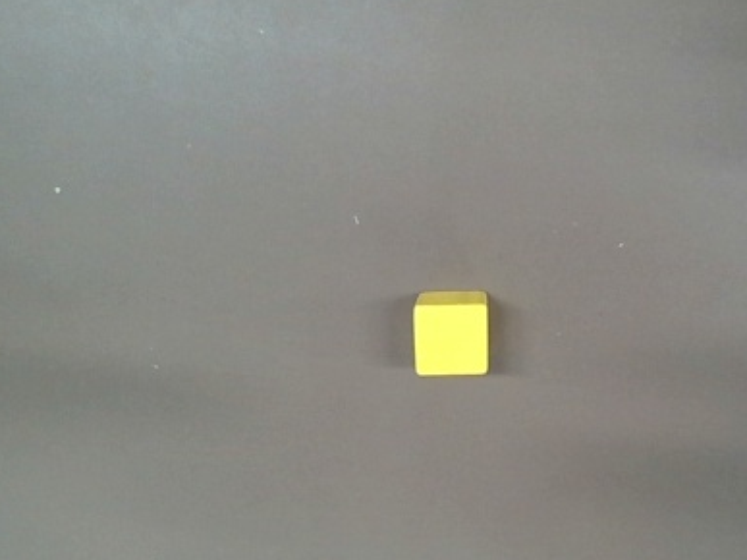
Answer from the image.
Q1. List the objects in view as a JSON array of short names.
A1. ["yellow cube"]

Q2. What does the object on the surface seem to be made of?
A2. It seems to be made of painted wood or plastic.

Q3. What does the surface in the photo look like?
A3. It is a plain, smooth, grey-brown surface with a few tiny white specks on it.

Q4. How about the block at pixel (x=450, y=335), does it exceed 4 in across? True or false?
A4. False.

